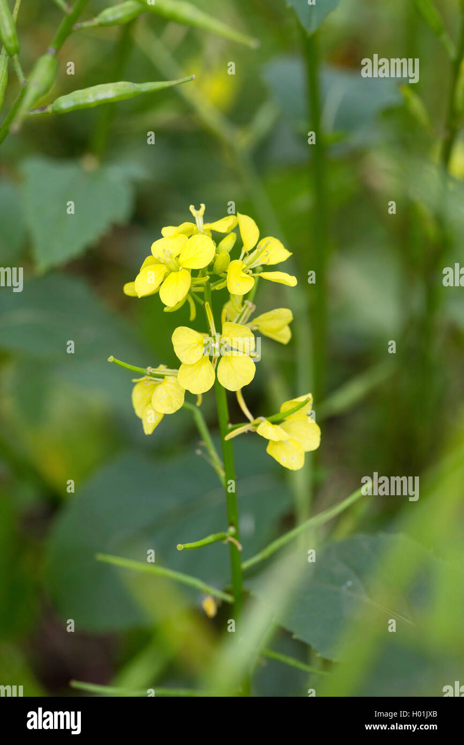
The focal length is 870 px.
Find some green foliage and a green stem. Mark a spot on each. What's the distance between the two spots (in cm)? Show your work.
Green foliage: pixel (54, 206), depth ≈ 23.4 cm
Green stem: pixel (319, 212), depth ≈ 23.5 cm
Gap across the image ≈ 7.1 cm
Depth gap = 23.5 − 23.4 = 0.1 cm
Distance = √(gap across the image² + depth gap²) = √(7.1² + 0.1²) = 7.1 cm
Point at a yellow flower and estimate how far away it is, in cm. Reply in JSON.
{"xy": [173, 265], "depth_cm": 15.0}
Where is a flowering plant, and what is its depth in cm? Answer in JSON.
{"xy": [219, 350], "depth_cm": 14.7}
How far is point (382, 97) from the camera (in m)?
0.260
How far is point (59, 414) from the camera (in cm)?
29.3
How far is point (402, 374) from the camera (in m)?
0.270
